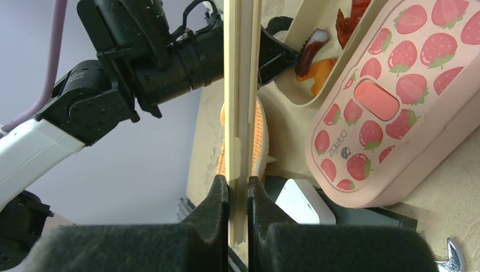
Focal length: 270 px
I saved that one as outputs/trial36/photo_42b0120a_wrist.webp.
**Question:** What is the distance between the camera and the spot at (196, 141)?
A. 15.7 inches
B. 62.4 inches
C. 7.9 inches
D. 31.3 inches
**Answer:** D. 31.3 inches

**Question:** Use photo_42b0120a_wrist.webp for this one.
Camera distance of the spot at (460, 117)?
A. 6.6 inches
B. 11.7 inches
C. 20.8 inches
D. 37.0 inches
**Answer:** A. 6.6 inches

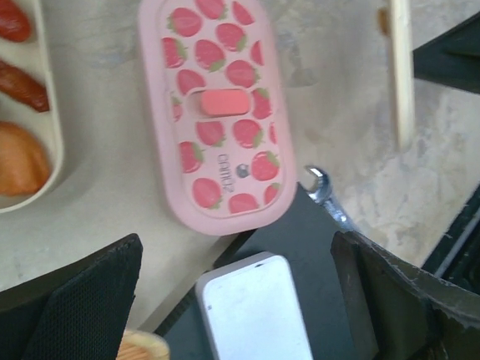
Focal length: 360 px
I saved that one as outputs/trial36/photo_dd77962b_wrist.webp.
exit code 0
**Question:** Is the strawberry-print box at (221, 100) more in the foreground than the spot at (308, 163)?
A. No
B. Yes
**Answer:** B. Yes

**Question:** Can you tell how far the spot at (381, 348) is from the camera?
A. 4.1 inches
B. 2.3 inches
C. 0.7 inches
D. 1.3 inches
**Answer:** A. 4.1 inches

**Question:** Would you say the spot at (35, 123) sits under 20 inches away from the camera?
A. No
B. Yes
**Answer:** B. Yes

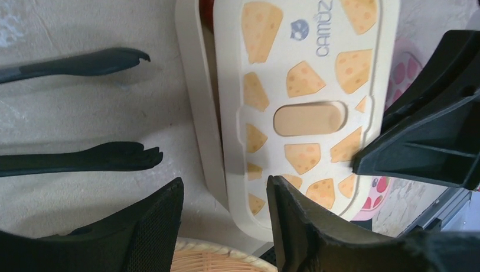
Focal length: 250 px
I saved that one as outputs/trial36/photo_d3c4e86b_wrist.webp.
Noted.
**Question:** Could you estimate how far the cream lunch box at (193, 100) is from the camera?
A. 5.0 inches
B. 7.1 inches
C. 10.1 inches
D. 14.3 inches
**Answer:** B. 7.1 inches

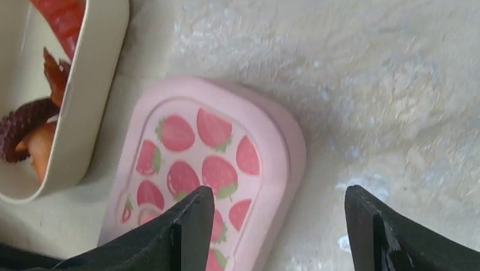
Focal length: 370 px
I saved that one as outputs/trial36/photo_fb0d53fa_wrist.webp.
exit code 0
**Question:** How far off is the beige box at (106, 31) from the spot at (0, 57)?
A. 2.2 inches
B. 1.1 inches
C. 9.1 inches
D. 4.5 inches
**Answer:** D. 4.5 inches

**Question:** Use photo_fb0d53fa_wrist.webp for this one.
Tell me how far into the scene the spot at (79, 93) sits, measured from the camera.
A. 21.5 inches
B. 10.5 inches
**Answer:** B. 10.5 inches

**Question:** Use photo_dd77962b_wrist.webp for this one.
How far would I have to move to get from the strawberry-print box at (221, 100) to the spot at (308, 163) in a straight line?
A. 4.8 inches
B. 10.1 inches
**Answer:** A. 4.8 inches

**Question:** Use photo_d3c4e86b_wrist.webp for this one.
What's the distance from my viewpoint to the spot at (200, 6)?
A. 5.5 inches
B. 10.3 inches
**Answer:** A. 5.5 inches

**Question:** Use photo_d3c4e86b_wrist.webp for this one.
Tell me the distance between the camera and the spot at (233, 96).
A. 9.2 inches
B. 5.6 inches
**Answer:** B. 5.6 inches

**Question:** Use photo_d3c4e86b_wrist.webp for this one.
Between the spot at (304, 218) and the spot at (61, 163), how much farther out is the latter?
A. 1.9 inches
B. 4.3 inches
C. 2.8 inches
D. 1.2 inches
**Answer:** A. 1.9 inches

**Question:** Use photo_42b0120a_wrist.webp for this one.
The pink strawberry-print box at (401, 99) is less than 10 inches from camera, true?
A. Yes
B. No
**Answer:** A. Yes

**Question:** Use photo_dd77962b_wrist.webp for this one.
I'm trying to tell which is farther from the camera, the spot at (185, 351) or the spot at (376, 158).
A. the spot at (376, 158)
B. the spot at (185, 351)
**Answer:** A. the spot at (376, 158)

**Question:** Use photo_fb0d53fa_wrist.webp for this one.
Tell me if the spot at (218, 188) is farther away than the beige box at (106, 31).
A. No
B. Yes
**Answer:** A. No

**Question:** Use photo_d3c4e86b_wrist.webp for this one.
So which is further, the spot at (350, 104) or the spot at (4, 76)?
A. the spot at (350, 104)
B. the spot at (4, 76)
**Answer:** A. the spot at (350, 104)

